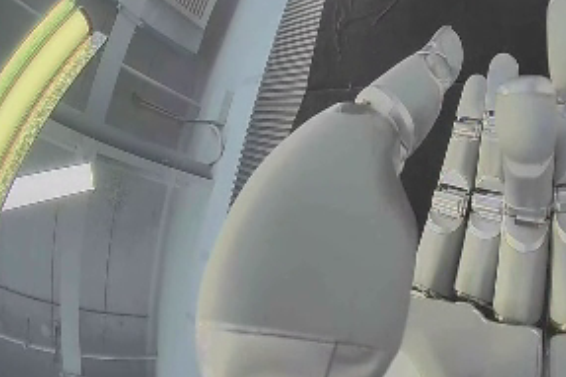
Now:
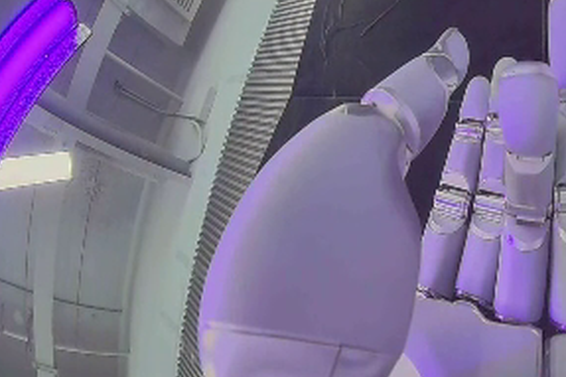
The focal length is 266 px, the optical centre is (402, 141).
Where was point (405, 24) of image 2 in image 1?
[416, 9]
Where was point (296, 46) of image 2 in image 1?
[309, 42]
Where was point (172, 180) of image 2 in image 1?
[194, 184]
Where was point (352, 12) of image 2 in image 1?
[362, 3]
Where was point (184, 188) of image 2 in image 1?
[206, 191]
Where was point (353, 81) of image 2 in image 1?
[368, 72]
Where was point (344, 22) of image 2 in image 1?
[355, 13]
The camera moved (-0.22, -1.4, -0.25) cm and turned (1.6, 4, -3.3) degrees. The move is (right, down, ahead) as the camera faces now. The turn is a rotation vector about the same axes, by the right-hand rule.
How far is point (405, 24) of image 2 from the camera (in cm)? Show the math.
In image 1: (416, 9)
Lens distortion: too large to triangulate
Depth ≈ 97.0 cm
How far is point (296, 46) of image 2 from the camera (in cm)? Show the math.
In image 1: (309, 42)
Lens distortion: too large to triangulate
Depth ≈ 118.1 cm
